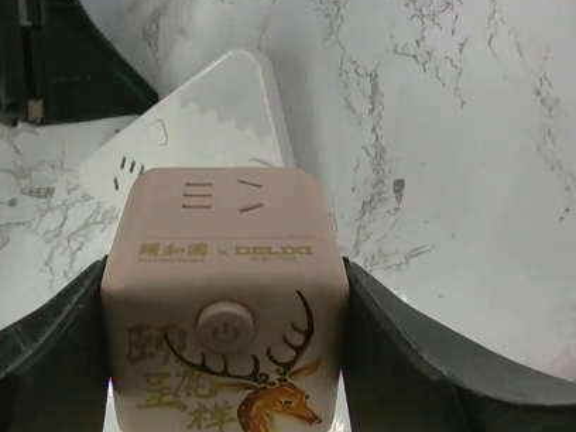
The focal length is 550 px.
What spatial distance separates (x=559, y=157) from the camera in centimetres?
33.1

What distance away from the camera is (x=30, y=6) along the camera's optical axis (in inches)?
10.10

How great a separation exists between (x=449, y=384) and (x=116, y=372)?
78 millimetres

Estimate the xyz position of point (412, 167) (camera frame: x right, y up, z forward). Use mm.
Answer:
(74, 29, 339)

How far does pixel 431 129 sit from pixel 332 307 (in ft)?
0.79

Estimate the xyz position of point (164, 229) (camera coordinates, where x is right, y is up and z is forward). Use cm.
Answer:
(-3.0, -0.3, 13.1)

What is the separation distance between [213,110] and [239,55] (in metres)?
0.03

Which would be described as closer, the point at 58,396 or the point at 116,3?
the point at 58,396

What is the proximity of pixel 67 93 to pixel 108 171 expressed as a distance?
2.24 inches

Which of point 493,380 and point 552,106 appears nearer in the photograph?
point 493,380

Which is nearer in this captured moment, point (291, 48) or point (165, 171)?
point (165, 171)

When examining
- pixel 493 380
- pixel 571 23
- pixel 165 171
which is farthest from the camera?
pixel 571 23

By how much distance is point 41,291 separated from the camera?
36.9cm

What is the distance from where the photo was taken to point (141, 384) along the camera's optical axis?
123 mm

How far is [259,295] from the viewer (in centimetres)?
11.9

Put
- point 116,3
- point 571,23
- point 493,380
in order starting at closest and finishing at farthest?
point 493,380 → point 571,23 → point 116,3

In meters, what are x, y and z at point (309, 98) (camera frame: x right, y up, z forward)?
(0.013, 0.073, 0.344)

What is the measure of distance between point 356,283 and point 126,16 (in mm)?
297

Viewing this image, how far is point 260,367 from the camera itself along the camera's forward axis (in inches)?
4.89

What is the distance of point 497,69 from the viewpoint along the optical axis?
13.05 inches

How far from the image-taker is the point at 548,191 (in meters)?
0.33

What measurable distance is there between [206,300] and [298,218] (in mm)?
35

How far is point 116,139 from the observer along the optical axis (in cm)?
32.2
